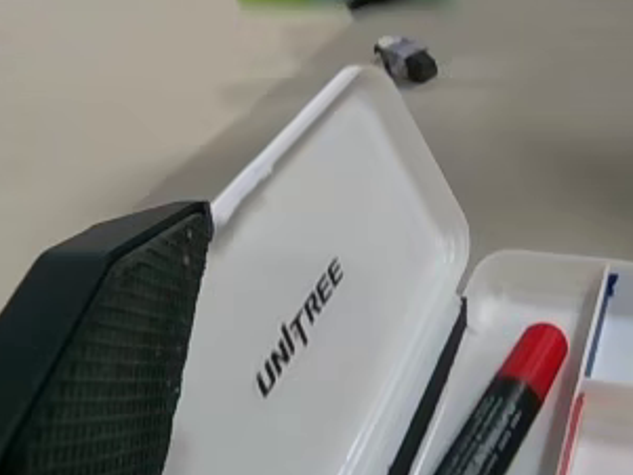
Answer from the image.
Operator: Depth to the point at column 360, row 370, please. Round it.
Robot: 25 centimeters
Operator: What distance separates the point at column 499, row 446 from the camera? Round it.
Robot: 24 centimeters
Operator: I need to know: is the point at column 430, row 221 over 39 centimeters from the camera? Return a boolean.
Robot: False
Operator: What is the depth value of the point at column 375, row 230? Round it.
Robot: 27 centimeters
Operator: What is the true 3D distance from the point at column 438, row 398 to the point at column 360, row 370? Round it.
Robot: 3 centimeters
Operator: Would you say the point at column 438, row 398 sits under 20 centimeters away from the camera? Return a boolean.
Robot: False
